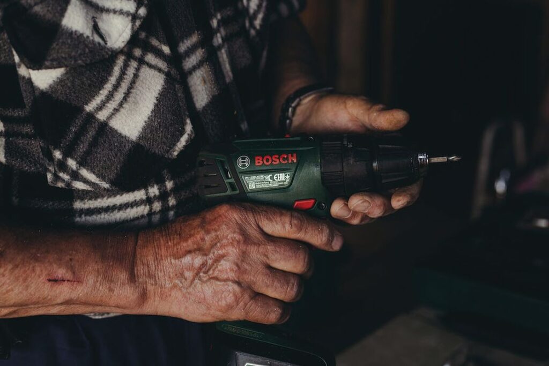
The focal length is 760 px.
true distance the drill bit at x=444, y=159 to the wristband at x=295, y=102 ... 0.18 meters
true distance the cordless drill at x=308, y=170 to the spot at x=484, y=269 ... 0.32 meters
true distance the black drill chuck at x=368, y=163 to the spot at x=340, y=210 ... 0.05 meters
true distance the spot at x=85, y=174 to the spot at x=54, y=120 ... 0.05 meters
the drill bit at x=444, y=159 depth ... 0.63 meters
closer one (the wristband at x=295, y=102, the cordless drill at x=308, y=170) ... The cordless drill
